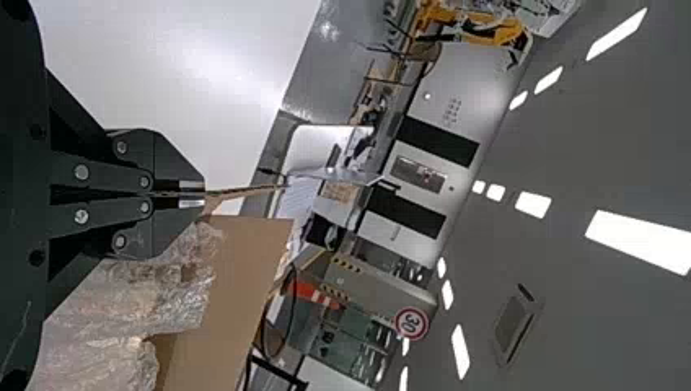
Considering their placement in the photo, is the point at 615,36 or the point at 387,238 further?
the point at 387,238

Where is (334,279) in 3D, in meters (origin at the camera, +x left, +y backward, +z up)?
(0.256, -8.195, -1.981)

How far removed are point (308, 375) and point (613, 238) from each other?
9.462m

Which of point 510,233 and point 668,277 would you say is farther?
point 510,233

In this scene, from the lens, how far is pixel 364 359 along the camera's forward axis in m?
10.696

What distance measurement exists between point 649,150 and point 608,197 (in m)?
0.501

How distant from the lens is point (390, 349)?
34.694 ft

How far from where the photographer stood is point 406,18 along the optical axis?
4.816 m

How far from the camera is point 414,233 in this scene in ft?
34.072

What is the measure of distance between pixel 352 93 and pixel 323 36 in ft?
4.306

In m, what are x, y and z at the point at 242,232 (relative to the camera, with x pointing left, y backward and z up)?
(0.084, -0.284, -0.031)

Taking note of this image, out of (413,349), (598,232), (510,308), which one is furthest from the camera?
(413,349)

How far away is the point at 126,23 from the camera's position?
10.68 inches

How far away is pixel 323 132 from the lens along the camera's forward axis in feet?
3.848

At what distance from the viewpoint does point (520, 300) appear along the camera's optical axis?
3.942m

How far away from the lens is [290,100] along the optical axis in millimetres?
2748

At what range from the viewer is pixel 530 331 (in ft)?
11.520

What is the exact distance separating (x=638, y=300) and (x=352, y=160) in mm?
2192

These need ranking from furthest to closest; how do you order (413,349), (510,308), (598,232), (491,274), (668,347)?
(413,349), (491,274), (510,308), (598,232), (668,347)

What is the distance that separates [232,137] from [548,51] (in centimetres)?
919.6

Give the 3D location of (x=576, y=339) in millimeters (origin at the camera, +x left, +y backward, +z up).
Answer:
(-1820, -2763, -1153)

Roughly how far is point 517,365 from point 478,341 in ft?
4.116

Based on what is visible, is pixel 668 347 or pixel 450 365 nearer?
pixel 668 347
